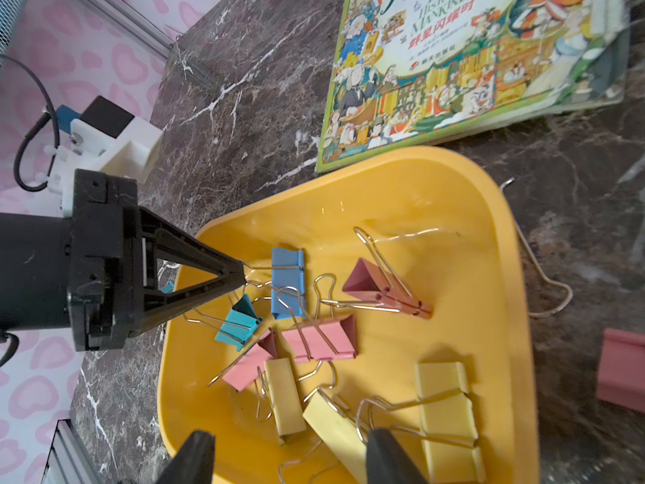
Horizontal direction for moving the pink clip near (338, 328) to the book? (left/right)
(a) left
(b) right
(b) right
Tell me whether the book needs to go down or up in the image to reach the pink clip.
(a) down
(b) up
(a) down
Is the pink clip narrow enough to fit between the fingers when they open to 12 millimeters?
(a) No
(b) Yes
(a) No
